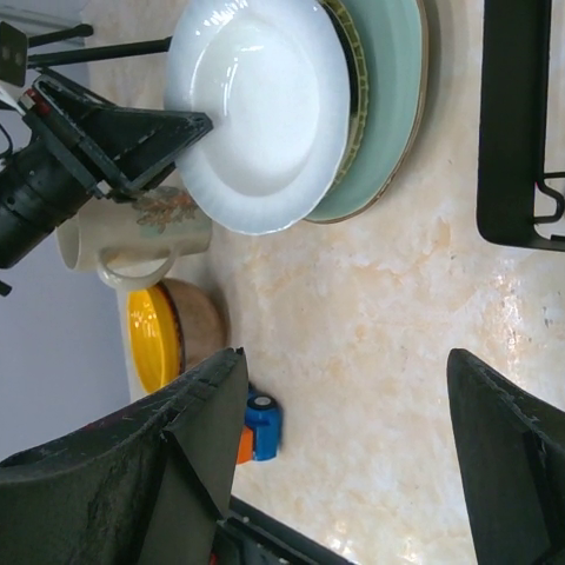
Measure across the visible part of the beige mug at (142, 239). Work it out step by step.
Physical size: about 15.4 cm
Endpoints: (62, 255), (211, 226)
Size in pixels = sqrt((211 - 62)^2 + (255 - 226)^2) = 152 px
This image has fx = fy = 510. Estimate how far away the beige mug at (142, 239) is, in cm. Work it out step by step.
Depth = focal length * physical size / size in pixels = 510 * 15.4 / 152 = 51.7 cm
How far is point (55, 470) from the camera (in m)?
0.061
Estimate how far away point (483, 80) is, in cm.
21.5
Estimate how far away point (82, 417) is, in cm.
85.4
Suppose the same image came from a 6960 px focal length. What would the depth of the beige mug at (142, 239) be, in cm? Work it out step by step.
Depth = focal length * physical size / size in pixels = 6960 * 15.4 / 152 = 705.2 cm
